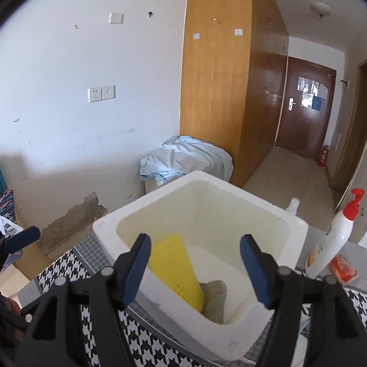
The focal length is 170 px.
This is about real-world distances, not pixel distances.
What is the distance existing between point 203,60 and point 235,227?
138.3cm

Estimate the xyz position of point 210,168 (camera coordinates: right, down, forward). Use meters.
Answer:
(0.188, -0.103, 1.203)

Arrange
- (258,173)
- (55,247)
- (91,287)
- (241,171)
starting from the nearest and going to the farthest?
1. (91,287)
2. (55,247)
3. (241,171)
4. (258,173)

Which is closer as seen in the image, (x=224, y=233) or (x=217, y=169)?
(x=224, y=233)

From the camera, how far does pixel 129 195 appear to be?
1345mm

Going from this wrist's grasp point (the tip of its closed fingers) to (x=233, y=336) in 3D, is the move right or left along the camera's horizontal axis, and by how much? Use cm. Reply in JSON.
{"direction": "right", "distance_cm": 2.1}

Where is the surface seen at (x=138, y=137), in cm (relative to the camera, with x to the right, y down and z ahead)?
(-33.5, -34.2, 122.2)

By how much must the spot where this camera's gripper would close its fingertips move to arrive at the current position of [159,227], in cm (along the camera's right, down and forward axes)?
(-4.1, 1.3, 9.1)

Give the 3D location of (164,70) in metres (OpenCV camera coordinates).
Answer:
(-0.160, -0.881, 1.136)

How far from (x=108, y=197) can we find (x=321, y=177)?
3044mm

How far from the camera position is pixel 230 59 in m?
1.007

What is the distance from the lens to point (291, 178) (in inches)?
84.05

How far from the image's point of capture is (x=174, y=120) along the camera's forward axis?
1468 mm

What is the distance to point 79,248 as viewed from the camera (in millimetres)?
311

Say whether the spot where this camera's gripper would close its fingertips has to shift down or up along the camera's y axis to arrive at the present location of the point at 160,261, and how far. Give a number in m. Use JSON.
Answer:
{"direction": "down", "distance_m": 0.027}

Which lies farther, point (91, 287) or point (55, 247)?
point (55, 247)

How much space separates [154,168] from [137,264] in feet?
3.776

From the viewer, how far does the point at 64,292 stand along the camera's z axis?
5.4cm

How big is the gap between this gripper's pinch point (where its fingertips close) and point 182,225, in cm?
12.9

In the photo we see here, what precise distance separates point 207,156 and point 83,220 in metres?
1.010

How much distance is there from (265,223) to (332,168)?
9.885ft

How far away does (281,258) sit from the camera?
5.04 inches

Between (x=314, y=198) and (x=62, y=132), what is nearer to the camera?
(x=62, y=132)

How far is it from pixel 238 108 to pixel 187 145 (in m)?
0.522

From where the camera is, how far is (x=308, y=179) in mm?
2148

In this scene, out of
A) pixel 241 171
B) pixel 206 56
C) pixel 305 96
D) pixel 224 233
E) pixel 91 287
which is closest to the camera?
pixel 91 287

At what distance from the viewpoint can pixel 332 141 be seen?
230.0cm
